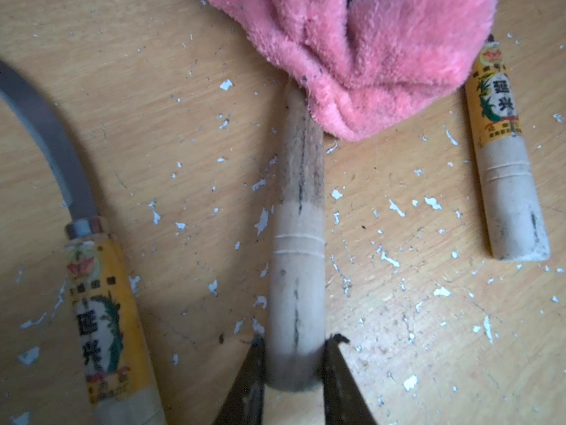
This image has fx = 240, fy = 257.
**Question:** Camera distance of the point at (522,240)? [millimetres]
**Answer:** 125 millimetres

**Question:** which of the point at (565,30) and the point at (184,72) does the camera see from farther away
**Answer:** the point at (565,30)

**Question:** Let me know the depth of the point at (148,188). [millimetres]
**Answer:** 132 millimetres

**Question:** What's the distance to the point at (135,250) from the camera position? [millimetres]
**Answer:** 126 millimetres

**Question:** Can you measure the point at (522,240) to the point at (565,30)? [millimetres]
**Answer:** 186 millimetres

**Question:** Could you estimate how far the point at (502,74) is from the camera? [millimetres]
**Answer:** 144 millimetres

